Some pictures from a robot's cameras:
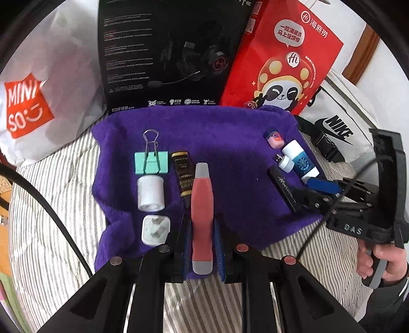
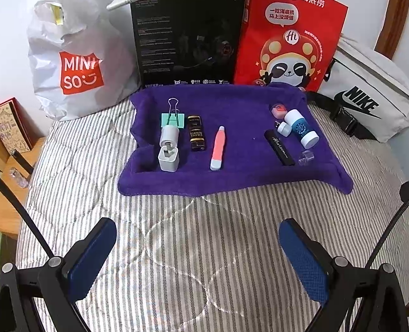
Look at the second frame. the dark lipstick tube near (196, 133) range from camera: 13 inches
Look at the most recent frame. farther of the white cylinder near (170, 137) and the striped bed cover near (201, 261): The white cylinder
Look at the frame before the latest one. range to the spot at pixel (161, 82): 8 inches
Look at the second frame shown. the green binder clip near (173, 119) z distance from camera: 13 inches
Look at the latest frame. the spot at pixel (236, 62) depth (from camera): 15 inches
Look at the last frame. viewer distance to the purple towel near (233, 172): 10 inches
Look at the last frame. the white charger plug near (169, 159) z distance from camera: 11 inches
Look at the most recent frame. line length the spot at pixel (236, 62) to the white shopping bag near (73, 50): 13 inches
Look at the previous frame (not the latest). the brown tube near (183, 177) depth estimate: 7 inches
